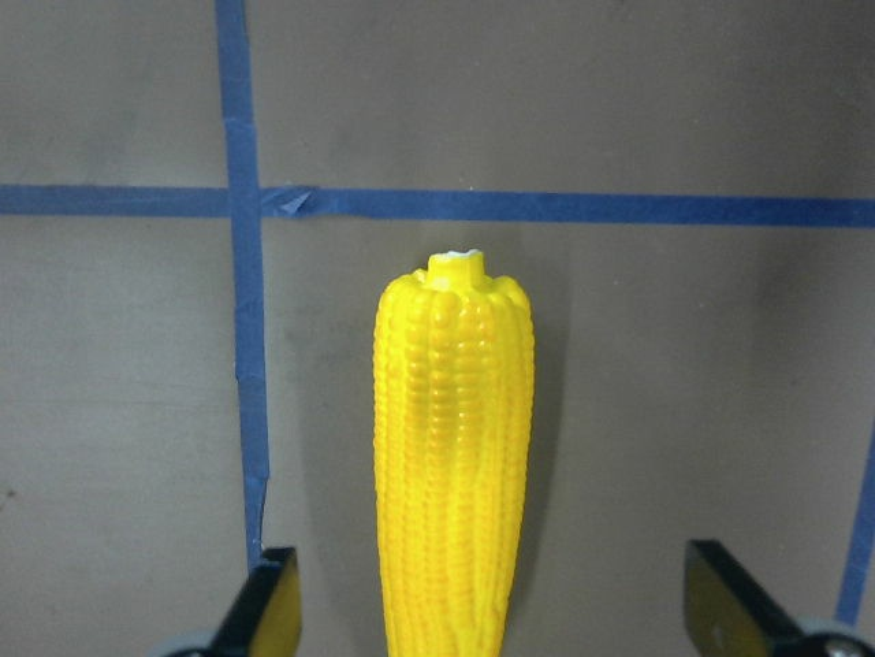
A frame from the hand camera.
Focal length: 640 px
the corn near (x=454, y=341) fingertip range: 0.059m.
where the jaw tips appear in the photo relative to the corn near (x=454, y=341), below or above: Below.
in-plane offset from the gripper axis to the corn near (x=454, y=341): 0.008m left, 0.052m up.
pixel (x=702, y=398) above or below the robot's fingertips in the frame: Above.
